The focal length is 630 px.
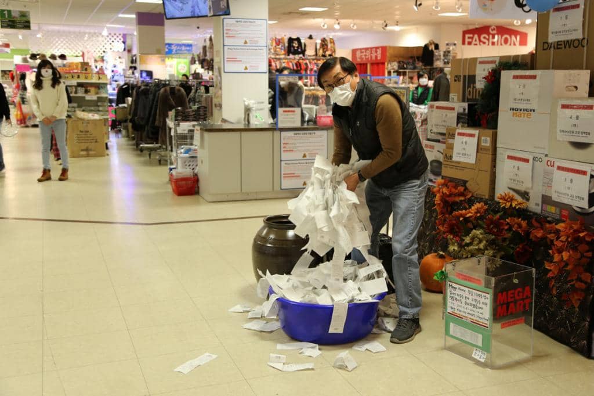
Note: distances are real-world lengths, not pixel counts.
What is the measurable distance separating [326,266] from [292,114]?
422 cm

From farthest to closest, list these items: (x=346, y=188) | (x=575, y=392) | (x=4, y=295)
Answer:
(x=4, y=295) → (x=346, y=188) → (x=575, y=392)

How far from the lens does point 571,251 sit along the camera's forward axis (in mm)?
3059

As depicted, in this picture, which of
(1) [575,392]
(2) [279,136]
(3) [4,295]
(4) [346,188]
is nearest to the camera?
(1) [575,392]

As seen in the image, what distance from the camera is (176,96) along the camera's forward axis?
10.5 meters

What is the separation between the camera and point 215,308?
12.7ft

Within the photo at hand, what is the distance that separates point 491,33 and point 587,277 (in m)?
16.2

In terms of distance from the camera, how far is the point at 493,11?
185 inches

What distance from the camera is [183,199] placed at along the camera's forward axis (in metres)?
7.49

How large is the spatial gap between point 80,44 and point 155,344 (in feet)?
73.4

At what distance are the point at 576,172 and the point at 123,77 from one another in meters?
20.2

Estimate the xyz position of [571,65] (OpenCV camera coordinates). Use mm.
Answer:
(1514, -729, 3465)

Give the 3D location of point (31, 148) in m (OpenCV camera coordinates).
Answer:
(-5.48, -1.01, 12.92)

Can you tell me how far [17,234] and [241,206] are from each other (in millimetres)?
2348

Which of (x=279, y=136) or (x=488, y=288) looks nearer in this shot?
(x=488, y=288)

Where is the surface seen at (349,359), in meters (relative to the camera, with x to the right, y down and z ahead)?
(0.26, 0.79, 3.08)

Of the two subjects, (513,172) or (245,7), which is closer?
(513,172)

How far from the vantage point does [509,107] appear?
3551 millimetres

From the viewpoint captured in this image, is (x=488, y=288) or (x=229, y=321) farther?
(x=229, y=321)

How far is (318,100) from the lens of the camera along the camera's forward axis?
7.91m

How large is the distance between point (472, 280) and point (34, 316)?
8.32ft

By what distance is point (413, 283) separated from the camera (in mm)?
3434

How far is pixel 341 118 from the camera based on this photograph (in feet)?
11.4
